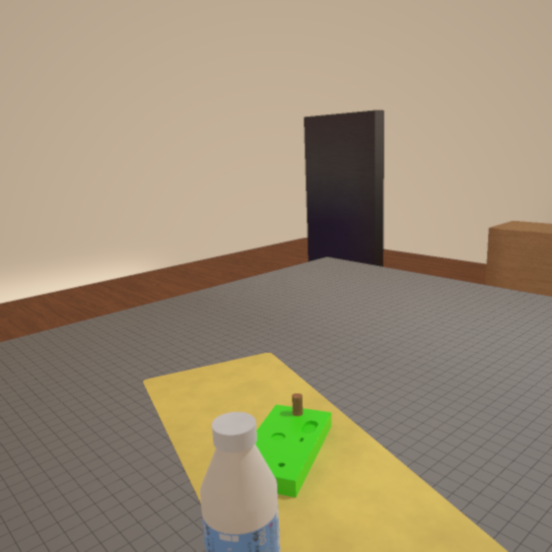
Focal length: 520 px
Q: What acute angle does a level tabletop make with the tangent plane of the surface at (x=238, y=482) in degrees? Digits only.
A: 67
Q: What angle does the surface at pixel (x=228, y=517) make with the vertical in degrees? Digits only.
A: 1
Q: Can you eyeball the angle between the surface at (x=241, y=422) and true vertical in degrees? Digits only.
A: 90
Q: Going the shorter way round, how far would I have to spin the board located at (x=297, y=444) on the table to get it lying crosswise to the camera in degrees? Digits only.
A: 69
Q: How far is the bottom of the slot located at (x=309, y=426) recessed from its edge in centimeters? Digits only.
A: 0.5
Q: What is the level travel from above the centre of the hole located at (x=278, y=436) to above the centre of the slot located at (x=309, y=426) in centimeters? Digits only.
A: 4.2
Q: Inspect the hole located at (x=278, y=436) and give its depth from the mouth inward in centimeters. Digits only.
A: 0.3
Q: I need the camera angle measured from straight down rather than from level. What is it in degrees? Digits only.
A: 76
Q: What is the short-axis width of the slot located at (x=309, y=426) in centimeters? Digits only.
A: 1.6
